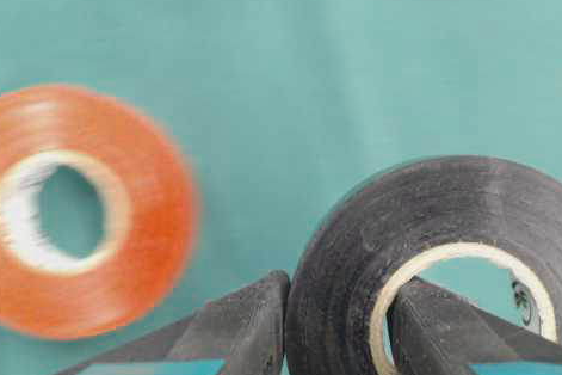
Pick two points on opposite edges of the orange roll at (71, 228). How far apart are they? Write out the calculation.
True size ≈ 7.4 cm
Opposite edges: (71, 86), (71, 338)
Size in pixels = 338 − 86 = 252 px
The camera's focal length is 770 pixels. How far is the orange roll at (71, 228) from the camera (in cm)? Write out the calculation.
Depth = focal length × true size / size in pixels = 770 × 7.4 / 252 = 22.6 cm
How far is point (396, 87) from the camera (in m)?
0.242
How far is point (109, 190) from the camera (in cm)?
22.6
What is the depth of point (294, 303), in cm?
14.9
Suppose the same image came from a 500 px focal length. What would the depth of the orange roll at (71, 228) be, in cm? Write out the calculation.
Depth = focal length × true size / size in pixels = 500 × 7.4 / 252 = 14.7 cm
